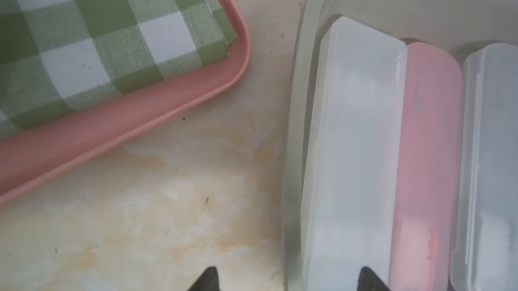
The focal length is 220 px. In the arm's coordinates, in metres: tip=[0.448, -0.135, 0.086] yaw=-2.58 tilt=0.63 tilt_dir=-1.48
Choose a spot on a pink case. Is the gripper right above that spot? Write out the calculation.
Pink case: pixel (427, 160)
Going straight down, the gripper lands at: (249, 226)
Gap right in the image: about 0.143 m
Gap up in the image: about 0.046 m
Image right, in the arm's axes = (cos(yaw), sin(yaw)) = (cos(-2.58), sin(-2.58)) = (-0.846, -0.533)
Image up, in the arm's axes = (-sin(yaw), cos(yaw)) = (0.533, -0.846)
Move = gap right * image right + gap up * image up = 0.143 * (-0.846, -0.533) + 0.046 * (0.533, -0.846) = (-0.096, -0.115) m
Goal = tip + move = (0.448, -0.135) + (-0.096, -0.115) = (0.352, -0.250) m
Distance to move = sqrt((-0.096)^2 + (-0.115)^2) = 0.150 m
Lined up (within 0.02 m)? 0.150 >= 0.02, so no
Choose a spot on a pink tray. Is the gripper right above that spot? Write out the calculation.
Pink tray: pixel (93, 143)
Going straight down, the gripper lands at: (249, 226)
Gap right in the image: about -0.097 m
Gap up in the image: about 0.055 m
Image right, in the arm's axes = (cos(yaw), sin(yaw)) = (cos(-2.58), sin(-2.58)) = (-0.846, -0.533)
Image up, in the arm's axes = (-sin(yaw), cos(yaw)) = (0.533, -0.846)
Move = gap right * image right + gap up * image up = -0.097 * (-0.846, -0.533) + 0.055 * (0.533, -0.846) = (0.111, 0.005) m
Goal = tip + move = (0.448, -0.135) + (0.111, 0.005) = (0.559, -0.130) m
Distance to move = sqrt(0.111^2 + 0.005^2) = 0.111 m
Lined up (within 0.02 m)? 0.111 >= 0.02, so no
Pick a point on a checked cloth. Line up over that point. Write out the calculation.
Checked cloth: pixel (75, 22)
Going straight down, the gripper lands at: (249, 226)
Gap right in the image: about -0.101 m
Gap up in the image: about 0.114 m
Image right, in the arm's axes = (cos(yaw), sin(yaw)) = (cos(-2.58), sin(-2.58)) = (-0.846, -0.533)
Image up, in the arm's axes = (-sin(yaw), cos(yaw)) = (0.533, -0.846)
Move = gap right * image right + gap up * image up = -0.101 * (-0.846, -0.533) + 0.114 * (0.533, -0.846) = (0.146, -0.043) m
Goal = tip + move = (0.448, -0.135) + (0.146, -0.043) = (0.594, -0.178) m
Distance to move = sqrt(0.146^2 + (-0.043)^2) = 0.152 m
Lined up already (within 0.02 m)? 0.152 >= 0.02, so no
